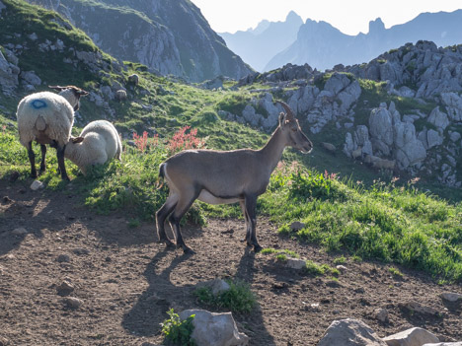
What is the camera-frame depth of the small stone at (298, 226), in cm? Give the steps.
Edges: (289, 226), (304, 226)
True span parallel to the image plane ≈ 33.4 cm
Apparent span = 304 - 289 = 15 px
Focal length ≈ 390 px
Distance = focal length * true span / apparent span = 390 * 33.4 / 15 = 868.4 cm
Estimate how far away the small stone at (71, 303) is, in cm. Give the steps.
Edges: (62, 300), (82, 304)
True span parallel to the image plane ≈ 25.7 cm
Apparent span = sqrt((82 - 62)^2 + (304 - 300)^2) = 20 px
Distance = focal length * true span / apparent span = 390 * 25.7 / 20 = 501.1 cm
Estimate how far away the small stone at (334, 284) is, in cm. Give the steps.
Edges: (325, 283), (340, 284)
True span parallel to the image plane ≈ 26.0 cm
Apparent span = sqrt((340 - 325)^2 + (284 - 283)^2) = 15 px
Distance = focal length * true span / apparent span = 390 * 26.0 / 15 = 676.0 cm
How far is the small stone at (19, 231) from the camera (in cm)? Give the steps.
Edges: (12, 231), (27, 231)
True span parallel to the image plane ≈ 28.1 cm
Apparent span = 27 - 12 = 15 px
Distance = focal length * true span / apparent span = 390 * 28.1 / 15 = 730.6 cm
